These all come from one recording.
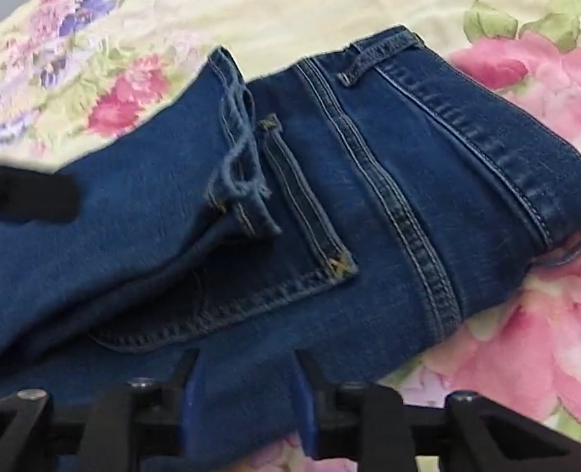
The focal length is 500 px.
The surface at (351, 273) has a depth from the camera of 20.7 centimetres.
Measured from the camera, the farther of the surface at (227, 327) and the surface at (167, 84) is the surface at (167, 84).
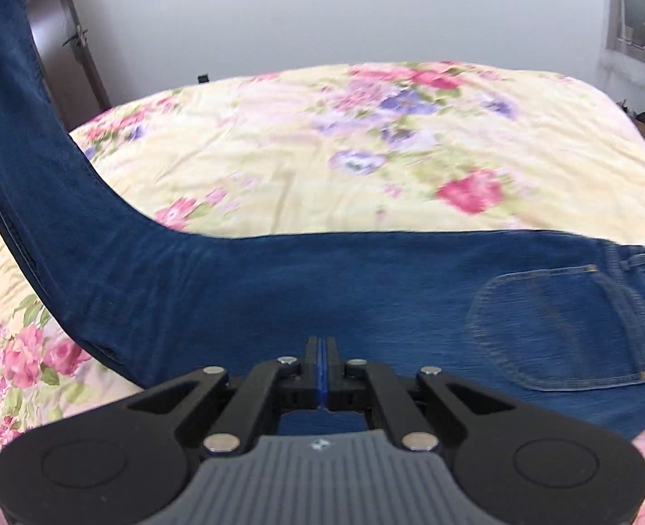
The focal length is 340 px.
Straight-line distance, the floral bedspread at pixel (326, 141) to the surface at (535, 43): 169.5 centimetres.
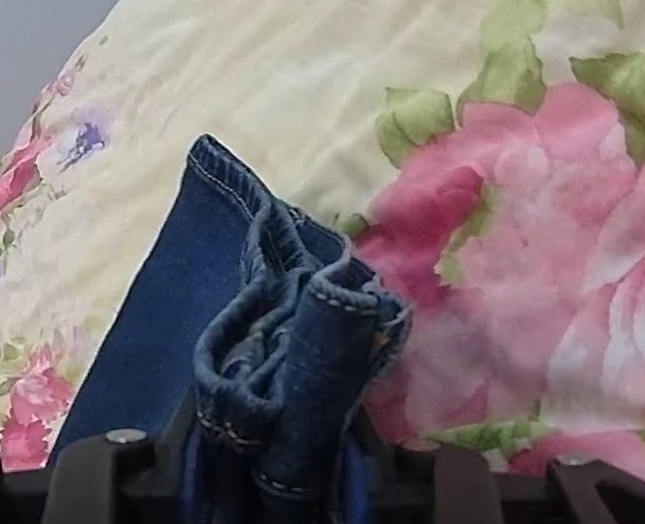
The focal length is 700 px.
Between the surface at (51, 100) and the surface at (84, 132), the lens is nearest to the surface at (84, 132).
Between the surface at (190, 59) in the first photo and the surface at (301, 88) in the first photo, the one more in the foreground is the surface at (301, 88) in the first photo.
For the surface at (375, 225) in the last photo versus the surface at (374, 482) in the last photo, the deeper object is the surface at (375, 225) in the last photo.
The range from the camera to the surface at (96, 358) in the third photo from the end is 20.4 centimetres.
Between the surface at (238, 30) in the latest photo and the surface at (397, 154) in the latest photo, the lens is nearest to the surface at (397, 154) in the latest photo.
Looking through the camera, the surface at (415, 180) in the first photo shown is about 21.7 centimetres away.
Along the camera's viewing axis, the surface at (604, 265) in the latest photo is 21.1 centimetres out.
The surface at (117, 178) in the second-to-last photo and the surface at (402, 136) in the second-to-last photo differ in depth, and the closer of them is the surface at (402, 136) in the second-to-last photo.
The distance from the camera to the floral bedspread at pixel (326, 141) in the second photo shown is 52.1 centimetres.
